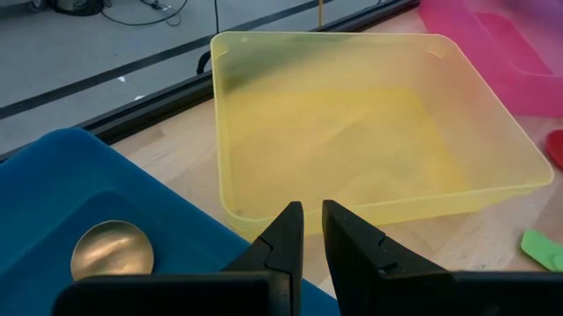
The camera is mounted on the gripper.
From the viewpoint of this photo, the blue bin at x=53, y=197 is eight inches away.
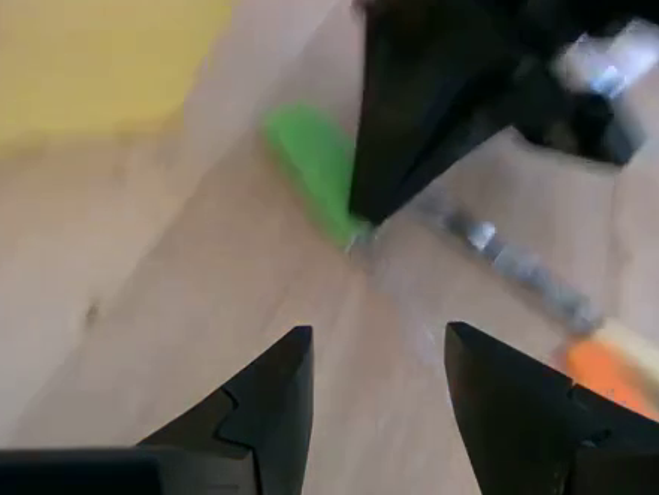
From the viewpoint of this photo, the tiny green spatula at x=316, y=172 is eight inches away.
